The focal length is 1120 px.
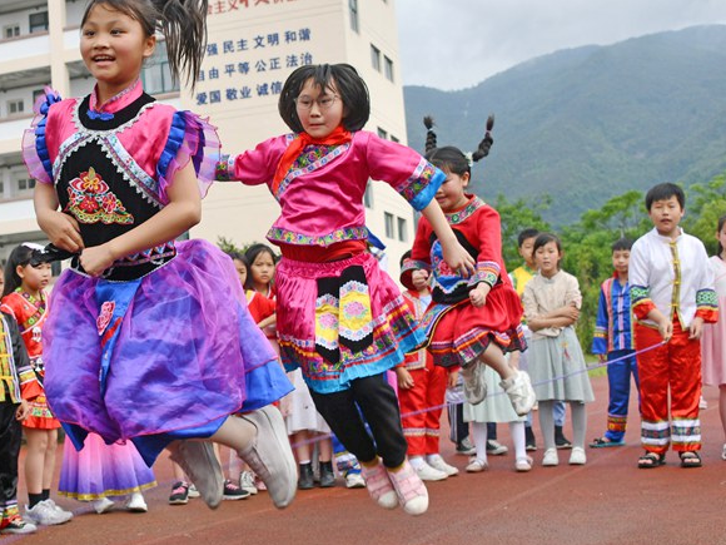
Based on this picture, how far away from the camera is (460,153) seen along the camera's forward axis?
6599 mm

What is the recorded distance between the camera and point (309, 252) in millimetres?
4767

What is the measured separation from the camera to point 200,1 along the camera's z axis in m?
4.36

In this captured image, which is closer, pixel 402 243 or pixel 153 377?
pixel 153 377

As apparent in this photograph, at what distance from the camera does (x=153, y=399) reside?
12.0 feet

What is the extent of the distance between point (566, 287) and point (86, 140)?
21.4ft

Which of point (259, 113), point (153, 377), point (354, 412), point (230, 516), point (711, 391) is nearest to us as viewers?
point (153, 377)

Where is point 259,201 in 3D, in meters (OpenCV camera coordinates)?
(-3.09, -2.13, 33.41)

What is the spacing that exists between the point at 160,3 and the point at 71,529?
4092 mm

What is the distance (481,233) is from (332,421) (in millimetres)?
2048

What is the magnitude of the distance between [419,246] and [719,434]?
218 inches

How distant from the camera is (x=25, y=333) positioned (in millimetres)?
7753

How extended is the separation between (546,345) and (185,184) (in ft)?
20.6

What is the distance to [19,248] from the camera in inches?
246

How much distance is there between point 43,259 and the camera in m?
3.94

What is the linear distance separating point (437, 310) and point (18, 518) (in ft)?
10.3

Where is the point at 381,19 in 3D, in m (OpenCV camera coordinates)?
(0.58, -8.12, 35.99)

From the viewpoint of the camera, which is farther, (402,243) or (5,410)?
(402,243)

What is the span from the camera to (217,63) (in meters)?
33.2

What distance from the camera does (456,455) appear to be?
34.3 feet

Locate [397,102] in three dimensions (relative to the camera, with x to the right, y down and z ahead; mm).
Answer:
(1126, -5598, 36916)

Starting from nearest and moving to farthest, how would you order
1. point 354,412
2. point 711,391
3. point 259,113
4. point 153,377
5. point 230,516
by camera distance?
point 153,377 < point 354,412 < point 230,516 < point 711,391 < point 259,113

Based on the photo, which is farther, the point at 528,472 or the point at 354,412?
the point at 528,472
